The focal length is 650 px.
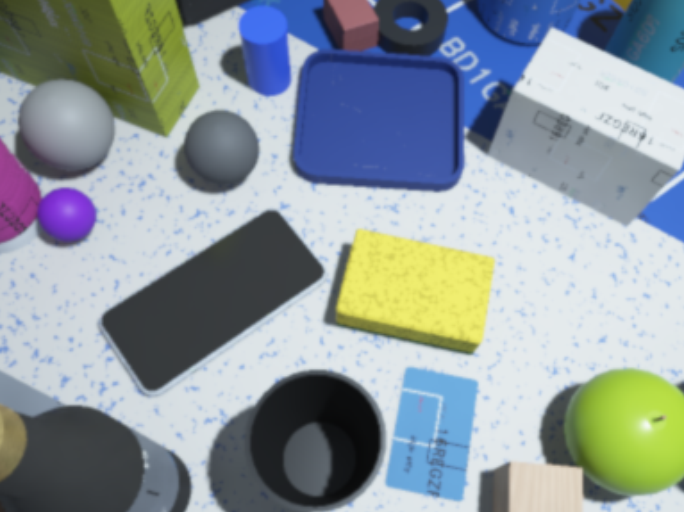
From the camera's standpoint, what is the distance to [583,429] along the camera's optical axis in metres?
0.393

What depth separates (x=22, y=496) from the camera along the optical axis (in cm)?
25.5

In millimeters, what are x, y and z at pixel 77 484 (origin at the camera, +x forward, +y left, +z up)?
(272, 111, -96)

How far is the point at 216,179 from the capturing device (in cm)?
49.3

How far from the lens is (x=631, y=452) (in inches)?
14.65

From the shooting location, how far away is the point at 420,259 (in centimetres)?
46.3

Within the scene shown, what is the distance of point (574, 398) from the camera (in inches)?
16.34

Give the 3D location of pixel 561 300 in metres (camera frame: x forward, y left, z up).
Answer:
(0.486, -0.168, -0.034)

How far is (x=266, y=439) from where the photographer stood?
0.388 meters

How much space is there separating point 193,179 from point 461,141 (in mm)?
218

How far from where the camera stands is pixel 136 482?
312mm

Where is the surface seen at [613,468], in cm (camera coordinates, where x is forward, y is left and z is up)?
(37.9, -16.5, -12.9)

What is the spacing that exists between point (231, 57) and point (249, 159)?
13.5 centimetres

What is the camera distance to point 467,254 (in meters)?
0.465
